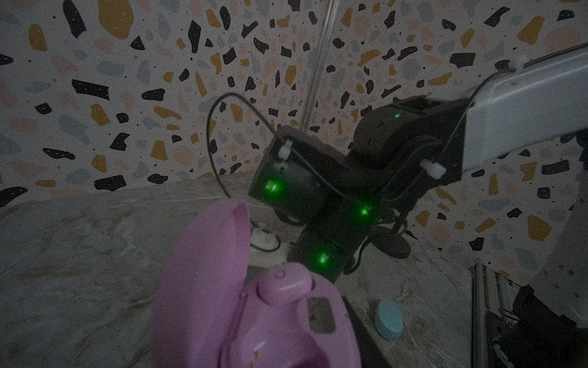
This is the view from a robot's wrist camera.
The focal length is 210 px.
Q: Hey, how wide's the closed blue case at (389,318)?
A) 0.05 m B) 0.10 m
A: A
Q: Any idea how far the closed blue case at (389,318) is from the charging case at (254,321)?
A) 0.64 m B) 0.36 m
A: B
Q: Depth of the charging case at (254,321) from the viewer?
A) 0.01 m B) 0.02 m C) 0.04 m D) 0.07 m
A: D
